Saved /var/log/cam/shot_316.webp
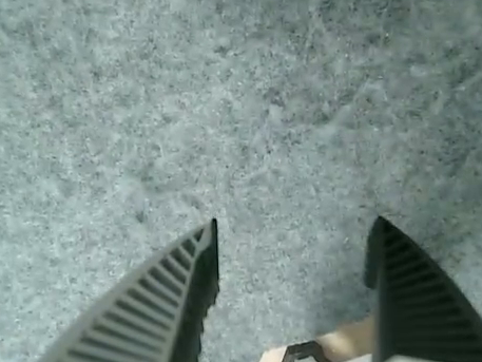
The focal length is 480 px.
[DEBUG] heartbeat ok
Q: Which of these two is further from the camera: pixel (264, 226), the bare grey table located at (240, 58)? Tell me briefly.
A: pixel (264, 226)
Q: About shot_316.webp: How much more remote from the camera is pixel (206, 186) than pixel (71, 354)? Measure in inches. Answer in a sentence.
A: It's 4.8 inches farther away.
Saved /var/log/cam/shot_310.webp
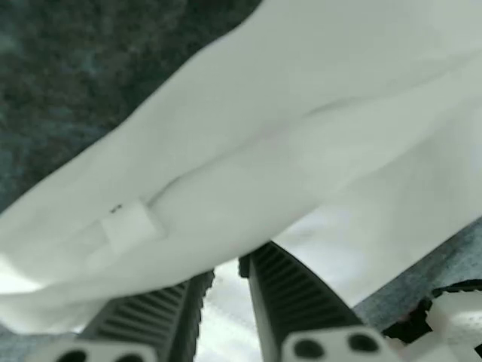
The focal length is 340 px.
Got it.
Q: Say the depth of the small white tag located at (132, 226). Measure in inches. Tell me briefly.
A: Roughly 5.1 inches from the viewpoint.
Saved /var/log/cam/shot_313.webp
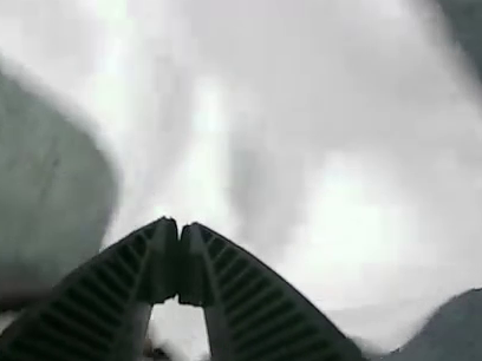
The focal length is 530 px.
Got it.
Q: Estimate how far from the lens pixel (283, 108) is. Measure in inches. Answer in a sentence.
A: The depth is 7.0 inches.
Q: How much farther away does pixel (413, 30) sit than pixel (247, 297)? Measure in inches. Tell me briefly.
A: Something like 2.0 inches.
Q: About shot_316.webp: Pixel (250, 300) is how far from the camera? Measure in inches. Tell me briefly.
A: 9.1 inches or so.
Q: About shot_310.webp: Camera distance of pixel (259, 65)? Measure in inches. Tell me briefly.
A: Around 4.6 inches.
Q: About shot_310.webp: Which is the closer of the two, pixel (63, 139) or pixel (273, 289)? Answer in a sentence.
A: Pixel (63, 139) is closer.
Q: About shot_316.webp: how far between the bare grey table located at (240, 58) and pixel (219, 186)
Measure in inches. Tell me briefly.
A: About 2.2 inches apart.
